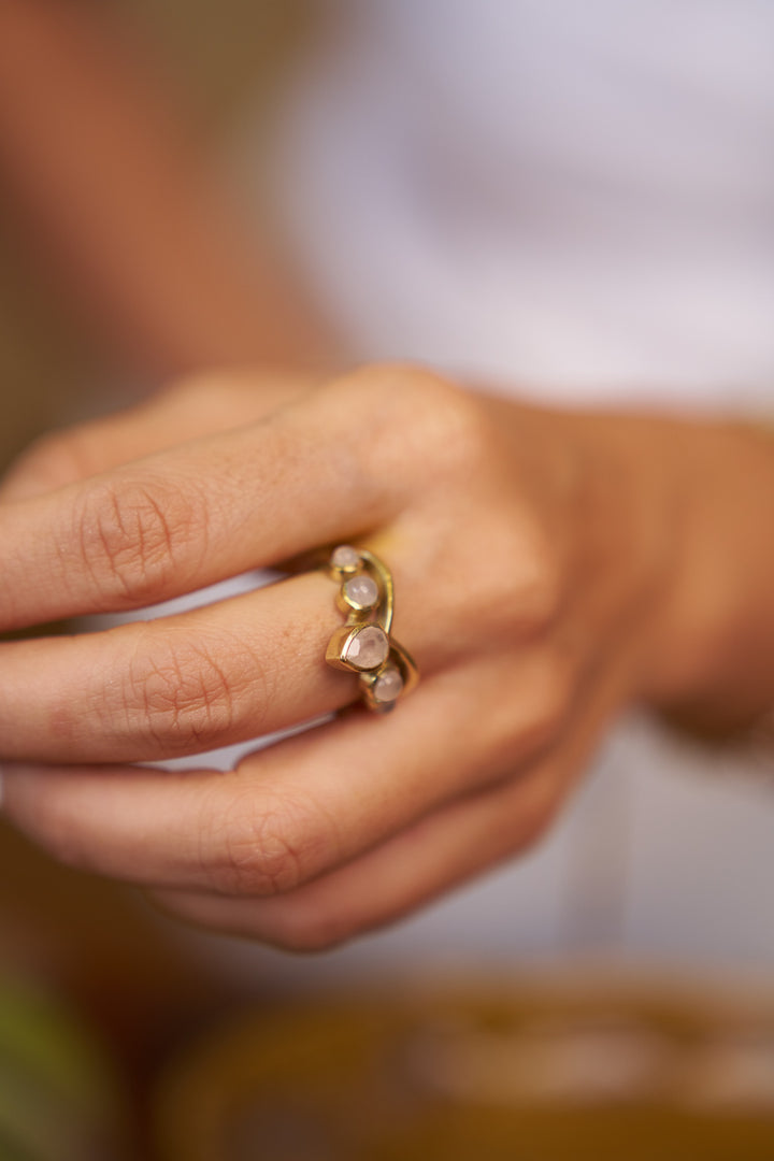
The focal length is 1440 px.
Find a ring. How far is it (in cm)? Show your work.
Location: (368, 629)
Opposite edges: (349, 545), (387, 711)
Size in the image = √((387 - 349)² + (711 - 545)²) = 170 px
Real size ≈ 2.1 cm
Depth = focal length × real size / size in the image = 1440 × 2.1 / 170 = 17.8 cm
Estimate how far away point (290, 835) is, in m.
0.18
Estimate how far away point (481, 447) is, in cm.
18.9
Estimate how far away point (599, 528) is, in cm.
21.8
